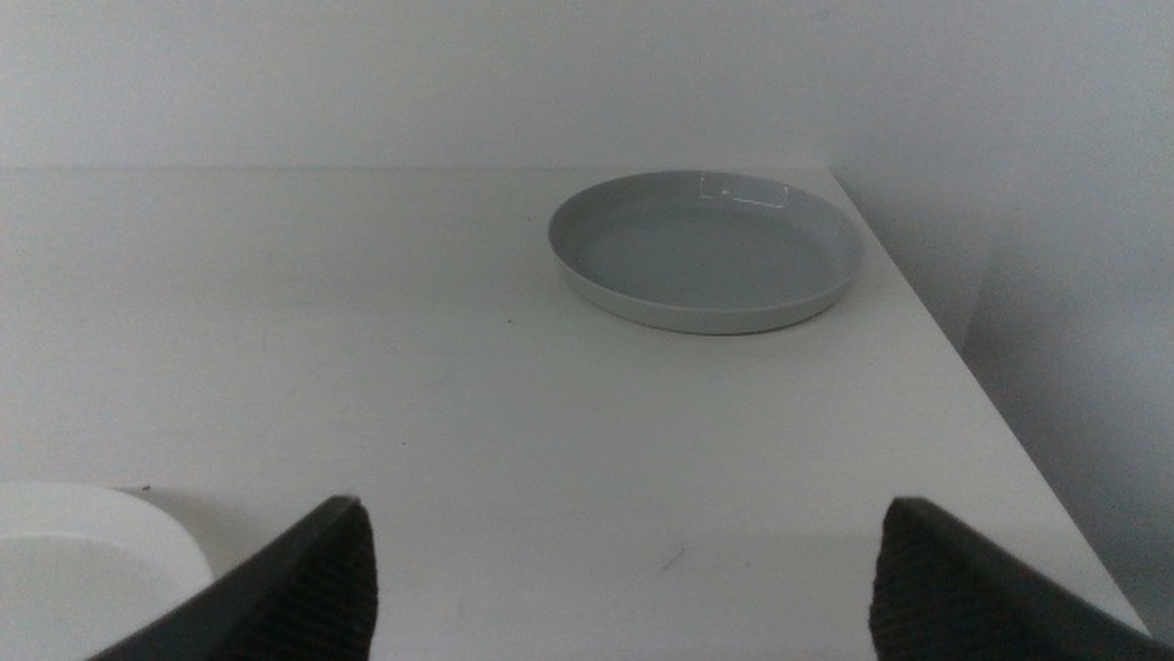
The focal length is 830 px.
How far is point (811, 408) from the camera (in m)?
0.386
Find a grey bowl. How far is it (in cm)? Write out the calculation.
Pixel: (710, 254)
Opposite edges: (554, 252), (863, 252)
Span in the image = 863 - 554 = 309 px
Real span ≈ 18.5 cm
Distance from the camera = focal length * real span / span in the image = 830 * 18.5 / 309 = 49.7 cm
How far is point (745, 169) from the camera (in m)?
0.633
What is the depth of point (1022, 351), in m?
0.619
